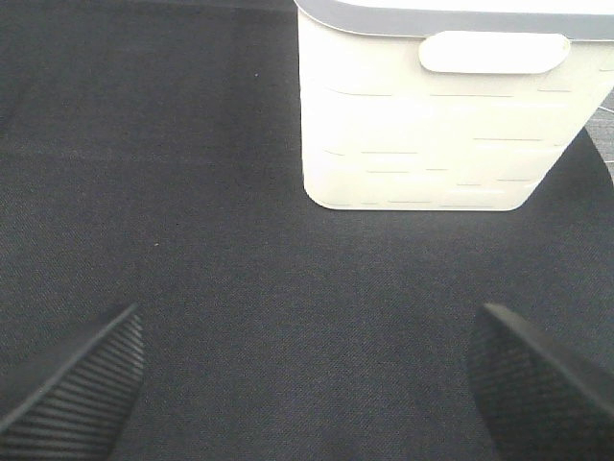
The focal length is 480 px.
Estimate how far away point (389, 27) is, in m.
0.276
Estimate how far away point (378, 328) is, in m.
0.377
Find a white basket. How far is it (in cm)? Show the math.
Position in the image: (412, 134)
Opposite edges: (301, 105), (598, 105)
Apparent size = 598 - 301 = 297 px
Real size ≈ 20.6 cm
Depth = focal length · real size / apparent size = 480 · 20.6 / 297 = 33.3 cm
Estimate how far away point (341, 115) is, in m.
0.339
